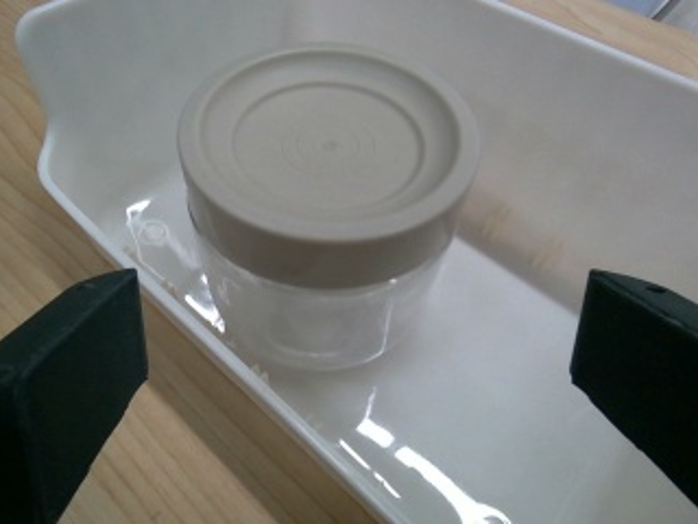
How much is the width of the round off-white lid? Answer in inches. 2.8 inches
